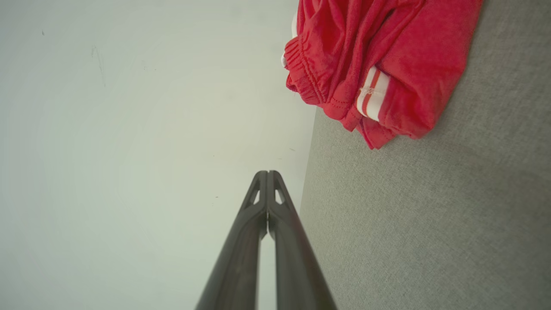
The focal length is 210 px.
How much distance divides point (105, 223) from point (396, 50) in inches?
36.94

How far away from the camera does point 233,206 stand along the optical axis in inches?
28.00

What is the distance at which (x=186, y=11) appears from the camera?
0.451 meters

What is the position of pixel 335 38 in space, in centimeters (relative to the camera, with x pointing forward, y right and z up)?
(14.5, 4.3, 7.9)

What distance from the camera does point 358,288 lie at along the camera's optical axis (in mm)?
218

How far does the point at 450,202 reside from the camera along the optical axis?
0.123 m

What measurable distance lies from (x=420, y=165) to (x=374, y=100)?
0.183 feet

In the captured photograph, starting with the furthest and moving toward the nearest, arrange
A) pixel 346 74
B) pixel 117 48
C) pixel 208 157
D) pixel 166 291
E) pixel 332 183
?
pixel 166 291 > pixel 208 157 > pixel 117 48 > pixel 332 183 > pixel 346 74

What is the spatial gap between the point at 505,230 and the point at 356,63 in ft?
0.407

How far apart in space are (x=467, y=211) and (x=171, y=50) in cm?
57.6

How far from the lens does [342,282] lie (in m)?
0.254

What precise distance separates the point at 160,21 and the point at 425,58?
53.3 cm

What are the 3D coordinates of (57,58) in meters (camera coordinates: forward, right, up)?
(0.473, -0.511, 0.227)

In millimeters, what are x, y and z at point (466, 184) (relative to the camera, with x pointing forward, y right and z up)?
(114, 107, -17)

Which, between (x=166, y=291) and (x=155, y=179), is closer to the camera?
(x=155, y=179)

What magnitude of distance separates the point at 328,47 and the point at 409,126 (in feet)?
0.245

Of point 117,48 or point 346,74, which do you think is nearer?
point 346,74

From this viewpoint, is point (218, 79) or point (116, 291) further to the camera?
point (116, 291)

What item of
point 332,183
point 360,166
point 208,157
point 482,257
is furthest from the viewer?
point 208,157

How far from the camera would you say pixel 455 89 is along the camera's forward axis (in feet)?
0.391

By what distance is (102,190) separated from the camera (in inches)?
25.71

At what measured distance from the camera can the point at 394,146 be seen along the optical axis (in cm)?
16.9

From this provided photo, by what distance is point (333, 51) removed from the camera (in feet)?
0.480
